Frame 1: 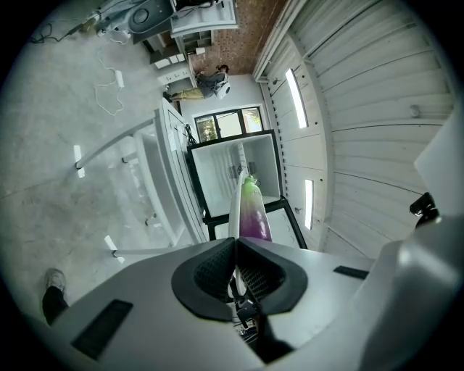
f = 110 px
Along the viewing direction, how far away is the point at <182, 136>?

53.8 cm

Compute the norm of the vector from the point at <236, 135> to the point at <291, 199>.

356.5 cm

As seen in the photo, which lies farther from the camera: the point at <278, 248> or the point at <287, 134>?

the point at <287, 134>

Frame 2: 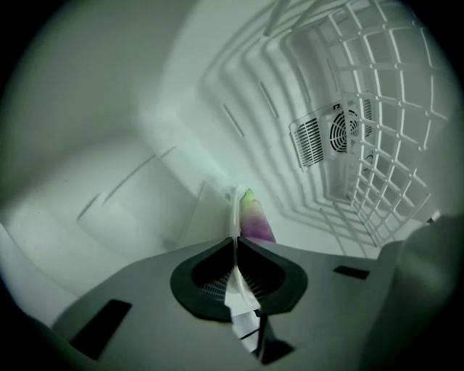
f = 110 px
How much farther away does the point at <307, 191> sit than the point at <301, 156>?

5.3 cm

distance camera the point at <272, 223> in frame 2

29.8 cm

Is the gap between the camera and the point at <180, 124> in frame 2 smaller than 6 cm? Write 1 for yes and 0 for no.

0

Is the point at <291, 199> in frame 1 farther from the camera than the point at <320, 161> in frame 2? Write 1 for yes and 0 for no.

1

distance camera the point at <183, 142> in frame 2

15.6 cm

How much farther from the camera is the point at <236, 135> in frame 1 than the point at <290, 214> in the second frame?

23.9 cm

